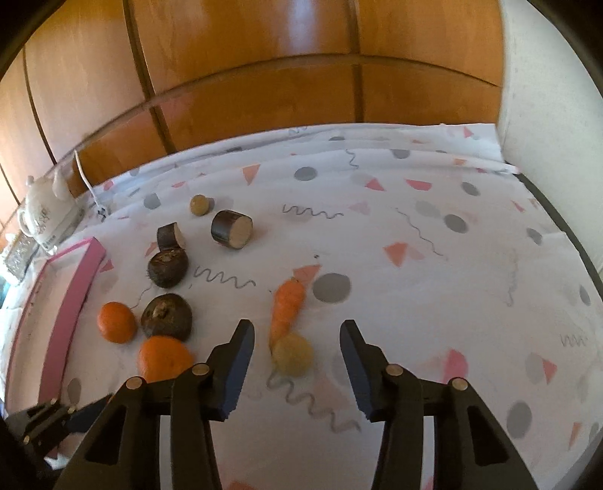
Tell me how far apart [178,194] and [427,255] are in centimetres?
31.7

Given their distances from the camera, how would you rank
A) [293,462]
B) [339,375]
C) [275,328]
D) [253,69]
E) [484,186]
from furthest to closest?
[253,69] → [484,186] → [275,328] → [339,375] → [293,462]

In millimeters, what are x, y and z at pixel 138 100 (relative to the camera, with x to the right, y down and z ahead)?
(-306, -314, 283)

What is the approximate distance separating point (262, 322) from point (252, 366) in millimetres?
35

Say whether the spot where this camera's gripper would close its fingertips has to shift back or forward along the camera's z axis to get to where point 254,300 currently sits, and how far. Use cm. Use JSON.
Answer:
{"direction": "forward", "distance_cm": 5.2}

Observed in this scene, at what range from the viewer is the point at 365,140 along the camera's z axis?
0.341m

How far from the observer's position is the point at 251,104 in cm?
34.0

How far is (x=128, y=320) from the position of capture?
0.508 feet

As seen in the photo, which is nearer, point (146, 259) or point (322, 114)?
point (146, 259)

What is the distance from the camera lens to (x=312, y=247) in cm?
21.2

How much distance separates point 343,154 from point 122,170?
481mm

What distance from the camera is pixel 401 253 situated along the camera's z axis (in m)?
0.193

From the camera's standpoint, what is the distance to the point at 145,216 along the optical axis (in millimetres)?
289

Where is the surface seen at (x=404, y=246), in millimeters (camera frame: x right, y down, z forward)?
(100, -15, 198)

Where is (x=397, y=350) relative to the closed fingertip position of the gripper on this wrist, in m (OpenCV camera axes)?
(0.067, 0.023, 0.010)

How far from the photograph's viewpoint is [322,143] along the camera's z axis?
0.344 m

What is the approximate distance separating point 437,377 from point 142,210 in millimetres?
404

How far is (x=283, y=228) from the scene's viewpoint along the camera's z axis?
0.234 m

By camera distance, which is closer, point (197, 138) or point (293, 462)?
point (293, 462)

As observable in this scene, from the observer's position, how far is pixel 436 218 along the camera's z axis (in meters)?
0.219

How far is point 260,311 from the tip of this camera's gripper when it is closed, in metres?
0.053

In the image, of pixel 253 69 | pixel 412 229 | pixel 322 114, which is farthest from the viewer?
pixel 322 114

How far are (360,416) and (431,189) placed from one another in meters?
0.270

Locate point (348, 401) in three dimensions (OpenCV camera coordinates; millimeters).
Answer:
(31, 85, 122)

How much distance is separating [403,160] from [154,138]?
458mm

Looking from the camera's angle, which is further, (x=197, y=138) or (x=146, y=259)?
(x=197, y=138)

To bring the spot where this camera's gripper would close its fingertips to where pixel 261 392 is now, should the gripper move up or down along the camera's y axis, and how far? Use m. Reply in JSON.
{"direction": "down", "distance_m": 0.048}
